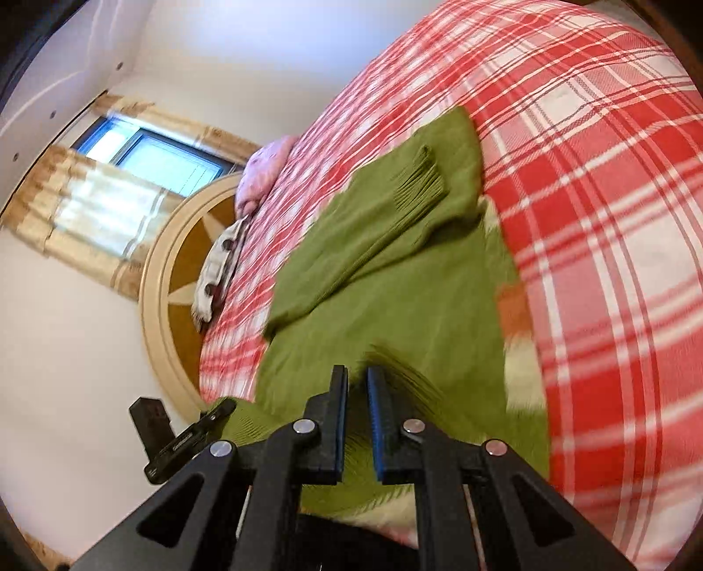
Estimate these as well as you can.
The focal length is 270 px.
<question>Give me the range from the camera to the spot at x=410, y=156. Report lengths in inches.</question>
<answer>11.9</answer>
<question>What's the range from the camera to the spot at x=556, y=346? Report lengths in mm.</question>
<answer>128</answer>
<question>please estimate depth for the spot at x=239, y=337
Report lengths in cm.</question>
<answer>72.9</answer>
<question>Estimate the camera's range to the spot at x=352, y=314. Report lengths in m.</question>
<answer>0.300</answer>
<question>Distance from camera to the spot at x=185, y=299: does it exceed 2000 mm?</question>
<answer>Nope</answer>
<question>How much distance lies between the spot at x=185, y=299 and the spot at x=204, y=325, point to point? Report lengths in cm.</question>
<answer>20.1</answer>
